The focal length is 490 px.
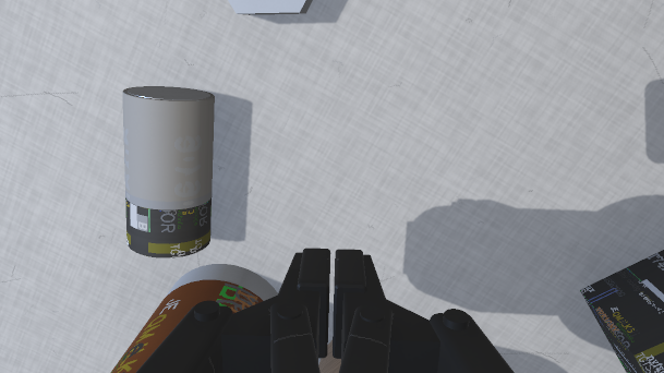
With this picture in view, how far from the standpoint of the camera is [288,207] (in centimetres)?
21.2

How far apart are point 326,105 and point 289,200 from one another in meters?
0.044

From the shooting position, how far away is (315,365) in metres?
0.075

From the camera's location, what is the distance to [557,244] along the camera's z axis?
0.211 metres

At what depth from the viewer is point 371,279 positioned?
0.106 metres

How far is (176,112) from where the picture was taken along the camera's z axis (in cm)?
17.0

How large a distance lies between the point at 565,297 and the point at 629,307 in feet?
0.095

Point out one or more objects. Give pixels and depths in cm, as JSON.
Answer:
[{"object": "battery", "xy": [168, 169], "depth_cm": 17.6}]

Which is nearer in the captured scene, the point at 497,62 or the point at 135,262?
the point at 497,62

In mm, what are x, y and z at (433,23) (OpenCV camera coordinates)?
(38, -62, 186)

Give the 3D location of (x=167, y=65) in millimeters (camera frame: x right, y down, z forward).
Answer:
(-66, -49, 196)

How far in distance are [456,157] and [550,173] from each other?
1.53 inches

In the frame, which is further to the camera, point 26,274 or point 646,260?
point 26,274

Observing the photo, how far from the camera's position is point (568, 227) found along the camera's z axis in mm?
208

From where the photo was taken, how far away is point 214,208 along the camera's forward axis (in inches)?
8.44

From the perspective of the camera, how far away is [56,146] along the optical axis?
0.687ft

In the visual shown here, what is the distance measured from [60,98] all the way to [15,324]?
119mm
